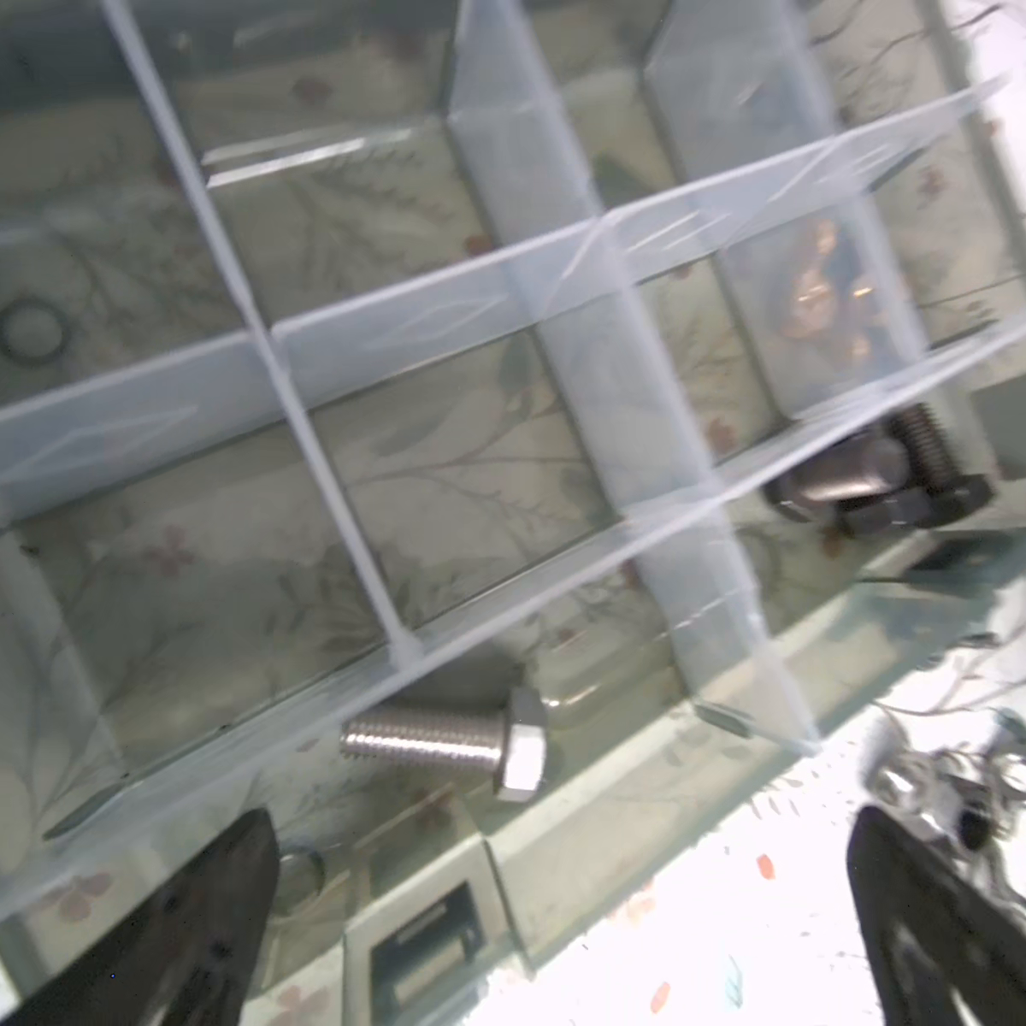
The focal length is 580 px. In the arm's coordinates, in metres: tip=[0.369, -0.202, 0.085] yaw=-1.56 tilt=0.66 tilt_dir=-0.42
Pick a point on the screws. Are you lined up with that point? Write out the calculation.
Screws: pixel (451, 741)
Where the gripper would land if lowered vertically: (500, 758)
Error right in the image ~ -0.011 m
Error up in the image ~ 0.003 m
Image right, in the arm's axes = (cos(yaw), sin(yaw)) = (cos(-1.56), sin(-1.56)) = (0.011, -1.000)
Image up, in the arm's axes = (-sin(yaw), cos(yaw)) = (1.000, 0.011)
Move = error right * image right + error up * image up = -0.011 * (0.011, -1.000) + 0.003 * (1.000, 0.011) = (0.003, 0.011) m
Goal = tip + move = (0.369, -0.202) + (0.003, 0.011) = (0.372, -0.191) m
Distance to move = sqrt(0.003**2 + 0.011**2) = 0.011 m
Lined up (within 0.02 m)? 0.011 < 0.02, so yes
